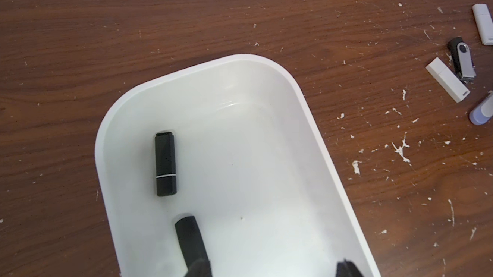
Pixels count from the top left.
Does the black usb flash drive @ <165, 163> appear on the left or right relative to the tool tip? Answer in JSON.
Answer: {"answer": "left"}
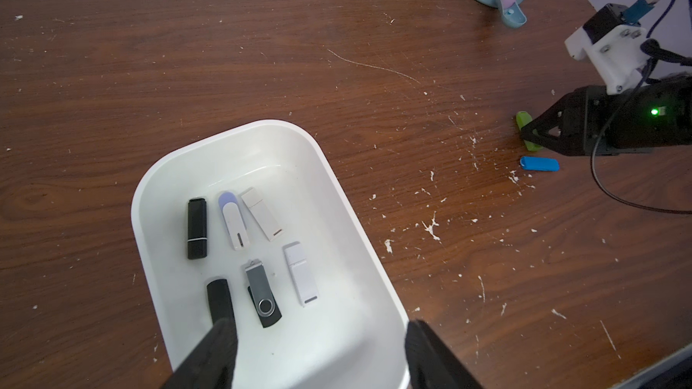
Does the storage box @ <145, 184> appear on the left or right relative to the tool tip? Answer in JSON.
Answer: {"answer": "left"}
